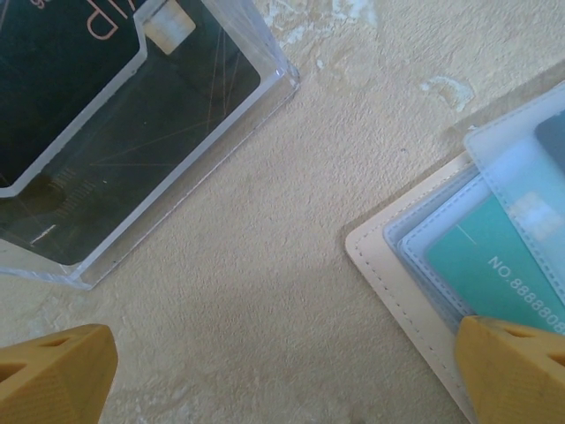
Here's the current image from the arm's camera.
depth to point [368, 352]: 4 inches
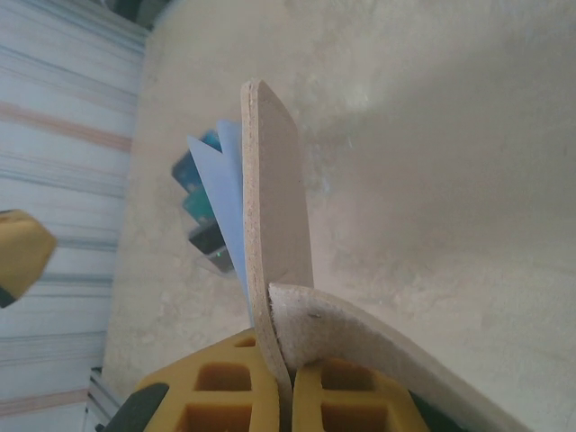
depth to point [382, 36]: 12 inches
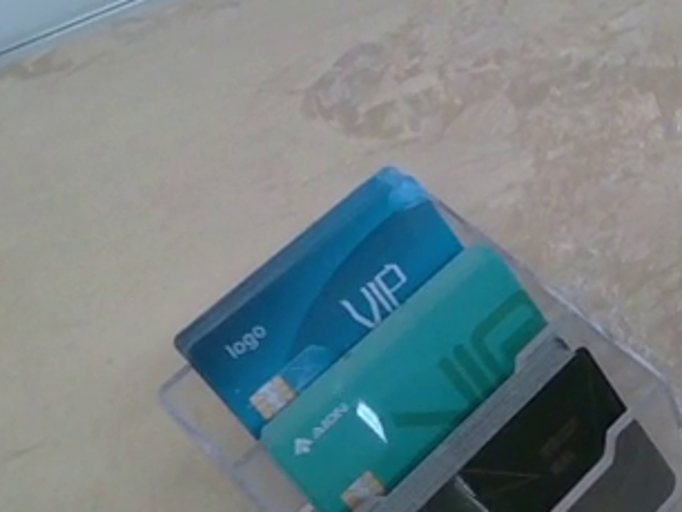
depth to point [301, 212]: 15 inches
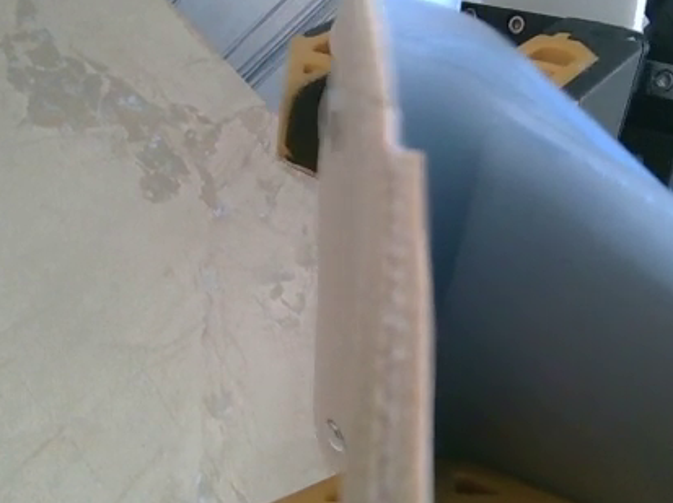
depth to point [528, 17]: 7 inches
